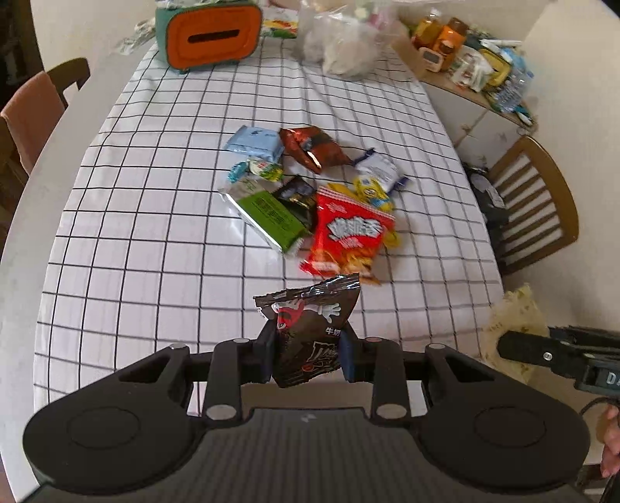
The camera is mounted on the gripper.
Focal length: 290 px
> Work out how far the wooden chair seen at (534, 204) is from the camera's viewpoint. No need to be exact. Reply in plain English.
I'd estimate 83 cm.
> How far do you reckon the green packet seen at (271, 218) is from the dark brown candy packet seen at (310, 321)? No need to be exact. Reply in plain English.
It comes to 23 cm.
> Let me know the depth of the red chip bag seen at (346, 236). No need to be exact. Reply in plain English.
I'd say 33 cm.
> distance the red chip bag seen at (346, 236) and the cluttered cabinet seen at (465, 58)
No need to be exact. Reply in plain English.
About 77 cm apart.
> Report the depth value at the reddish-brown bag seen at (310, 149). No need to be exact. Reply in plain English.
The reddish-brown bag seen at (310, 149) sits about 36 cm away.
